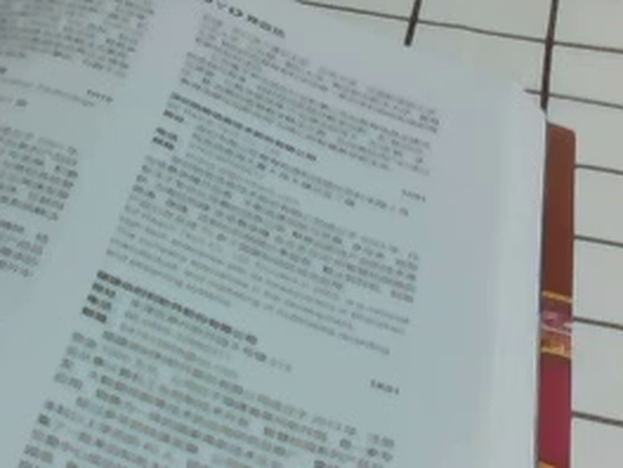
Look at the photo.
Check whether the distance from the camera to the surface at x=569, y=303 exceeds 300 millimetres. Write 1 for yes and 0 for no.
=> 1
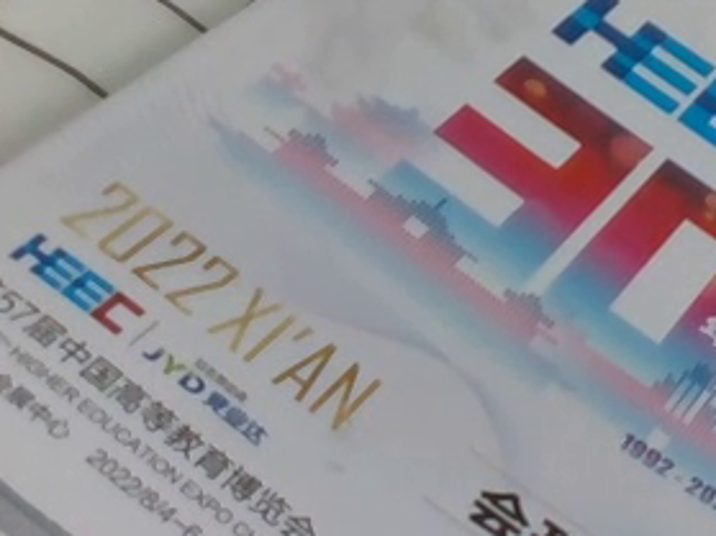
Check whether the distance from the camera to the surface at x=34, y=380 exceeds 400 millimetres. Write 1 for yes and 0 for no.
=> 0
